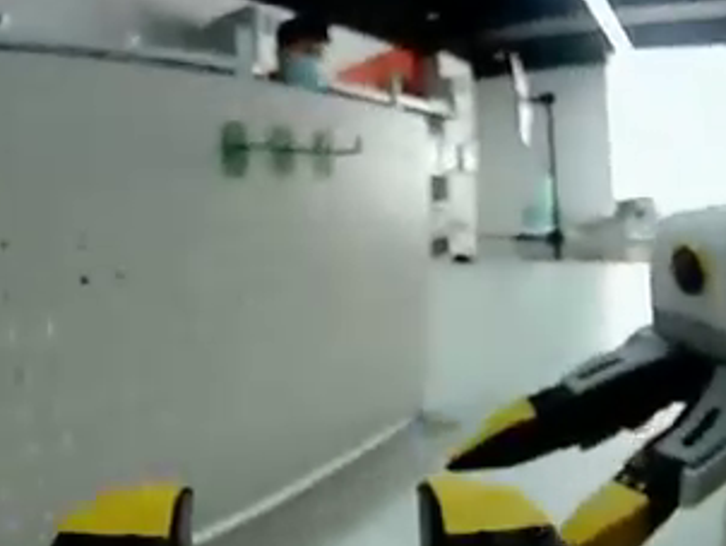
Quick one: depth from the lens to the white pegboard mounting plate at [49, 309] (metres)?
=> It's about 0.26 metres away.
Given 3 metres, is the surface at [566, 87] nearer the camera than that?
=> no
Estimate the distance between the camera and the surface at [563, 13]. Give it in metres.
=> Depth: 4.15 metres.
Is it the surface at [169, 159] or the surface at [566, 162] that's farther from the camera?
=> The farther one is the surface at [566, 162].
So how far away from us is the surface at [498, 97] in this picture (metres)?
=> The depth is 4.88 metres.
